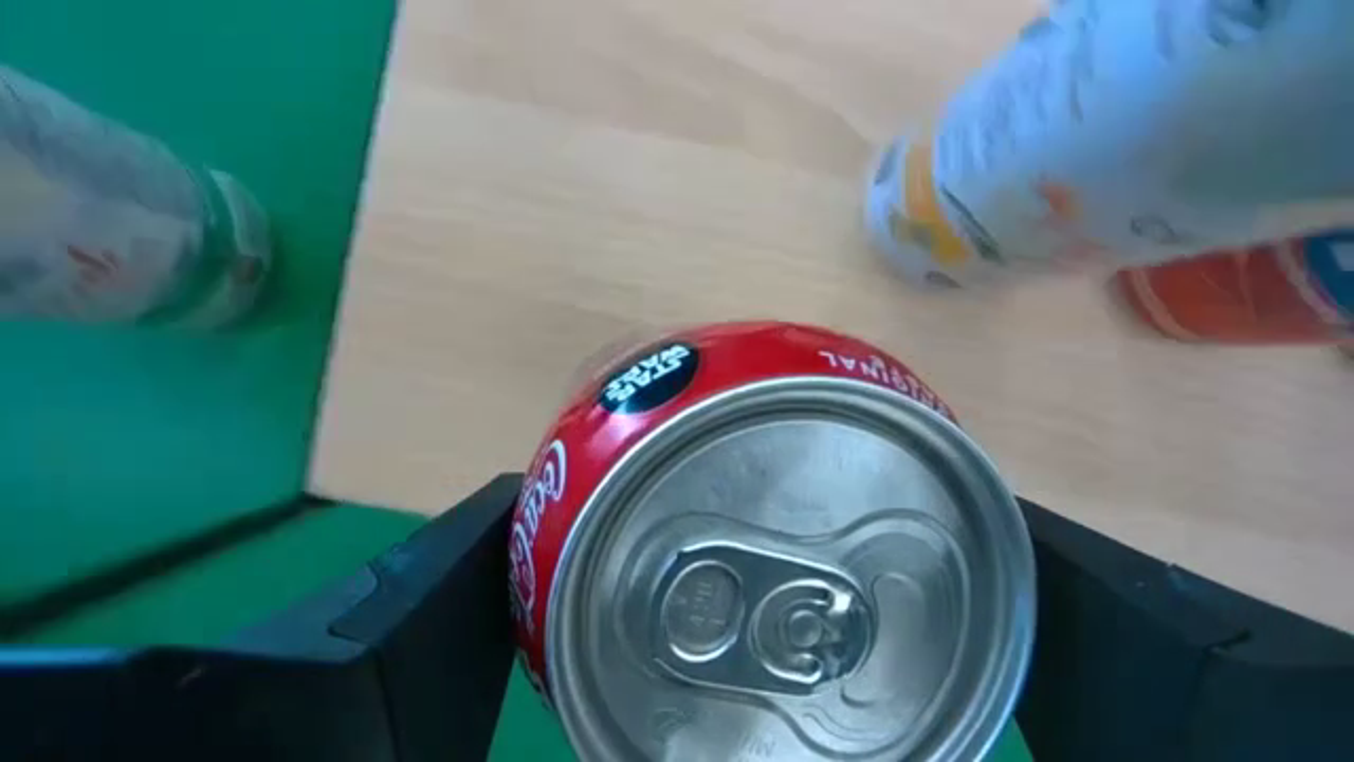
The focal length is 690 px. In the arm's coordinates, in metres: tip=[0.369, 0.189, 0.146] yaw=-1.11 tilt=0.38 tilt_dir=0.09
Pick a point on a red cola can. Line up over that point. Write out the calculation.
Red cola can: at (773, 557)
Where the gripper would land: (746, 507)
Gap right in the picture: about -0.005 m (measured parallel to the ground, though from here the point appears right of the landing spot)
Gap up in the picture: about 0.000 m
Picture right, in the arm's axes = (cos(yaw), sin(yaw)) = (cos(-1.11), sin(-1.11)) = (0.445, -0.896)
Picture up, in the arm's axes = (-sin(yaw), cos(yaw)) = (0.896, 0.445)
Move = gap right * picture right + gap up * picture up = -0.005 * (0.445, -0.896) + 0.000 * (0.896, 0.445) = (-0.002, 0.004) m
Target = tip + move = (0.369, 0.189) + (-0.002, 0.004) = (0.367, 0.193) m
Length of the move = sqrt((-0.002)^2 + 0.004^2) = 0.004 m
Already lined up (within 0.02 m)? 0.004 < 0.02, so yes
